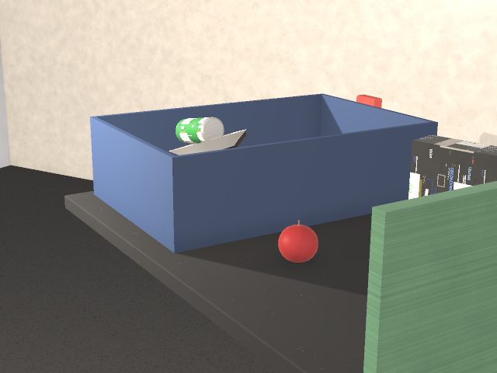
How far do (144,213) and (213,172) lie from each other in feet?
0.59

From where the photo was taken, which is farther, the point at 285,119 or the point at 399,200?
the point at 285,119

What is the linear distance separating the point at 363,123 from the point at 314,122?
16.6 cm

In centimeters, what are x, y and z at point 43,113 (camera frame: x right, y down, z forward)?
(-139.3, -49.3, 524.4)

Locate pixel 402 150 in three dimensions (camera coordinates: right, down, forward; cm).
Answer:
(30.9, -7.2, 155.2)

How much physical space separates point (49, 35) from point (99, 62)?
1.453 ft

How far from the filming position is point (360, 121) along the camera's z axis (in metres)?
1.78

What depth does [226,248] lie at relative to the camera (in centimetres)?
136.0

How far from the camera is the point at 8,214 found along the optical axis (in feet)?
14.68

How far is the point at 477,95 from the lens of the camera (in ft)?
12.28

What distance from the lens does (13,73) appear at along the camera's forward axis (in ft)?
17.37

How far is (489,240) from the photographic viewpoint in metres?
0.86

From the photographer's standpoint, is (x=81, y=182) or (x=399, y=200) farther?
(x=81, y=182)

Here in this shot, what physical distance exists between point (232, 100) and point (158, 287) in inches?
54.89

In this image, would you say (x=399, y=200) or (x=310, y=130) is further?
(x=310, y=130)

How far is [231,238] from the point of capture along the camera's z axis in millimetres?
1390

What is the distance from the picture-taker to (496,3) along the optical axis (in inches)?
141.58
